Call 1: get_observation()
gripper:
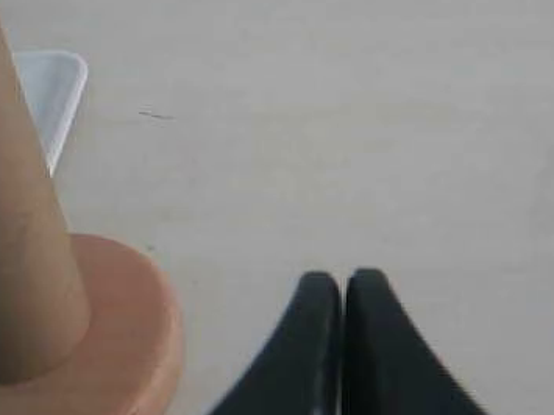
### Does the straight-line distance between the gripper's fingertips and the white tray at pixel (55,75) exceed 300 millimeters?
Yes.

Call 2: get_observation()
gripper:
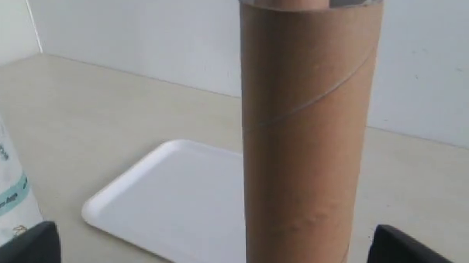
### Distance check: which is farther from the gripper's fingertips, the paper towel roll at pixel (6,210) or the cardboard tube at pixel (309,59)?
paper towel roll

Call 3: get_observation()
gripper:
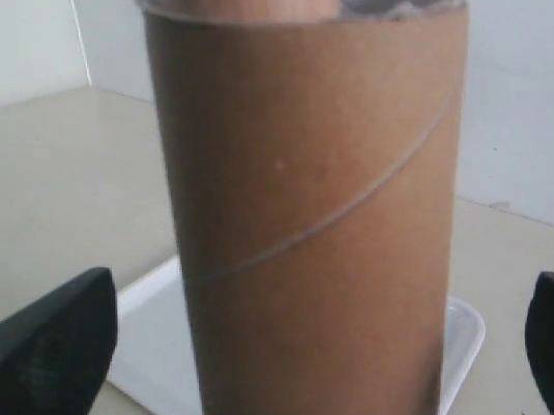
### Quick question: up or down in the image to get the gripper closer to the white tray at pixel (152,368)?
down

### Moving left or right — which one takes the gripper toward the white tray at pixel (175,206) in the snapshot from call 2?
left

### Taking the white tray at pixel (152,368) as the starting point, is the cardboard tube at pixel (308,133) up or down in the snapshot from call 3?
up

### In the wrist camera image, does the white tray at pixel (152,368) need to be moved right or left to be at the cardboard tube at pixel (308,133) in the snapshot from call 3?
right

